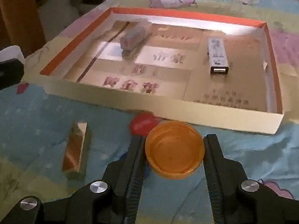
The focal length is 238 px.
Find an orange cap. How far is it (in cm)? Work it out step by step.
Location: (175, 149)
Edges: (174, 120), (174, 179)
Apparent span = 179 − 120 = 59 px
True span ≈ 3.1 cm
Distance from the camera = focal length × true span ÷ apparent span = 238 × 3.1 ÷ 59 = 12.5 cm
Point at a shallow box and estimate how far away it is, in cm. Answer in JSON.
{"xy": [89, 95], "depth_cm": 27.1}
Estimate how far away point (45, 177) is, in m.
0.198
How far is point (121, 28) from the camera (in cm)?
44.0
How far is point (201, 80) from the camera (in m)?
0.313
